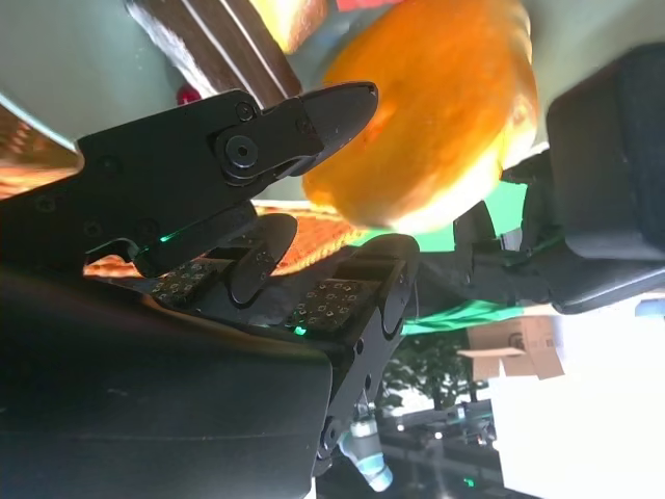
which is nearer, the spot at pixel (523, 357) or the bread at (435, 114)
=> The bread at (435, 114)
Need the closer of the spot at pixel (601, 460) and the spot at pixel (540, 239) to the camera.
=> The spot at pixel (540, 239)
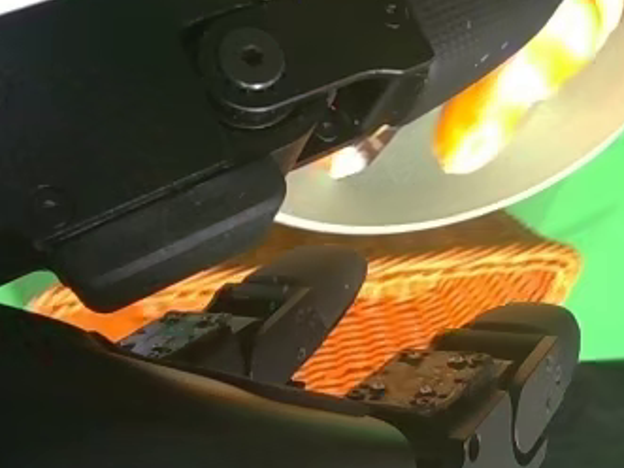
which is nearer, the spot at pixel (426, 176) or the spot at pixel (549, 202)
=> The spot at pixel (426, 176)
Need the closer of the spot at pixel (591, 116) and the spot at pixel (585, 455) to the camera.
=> The spot at pixel (591, 116)
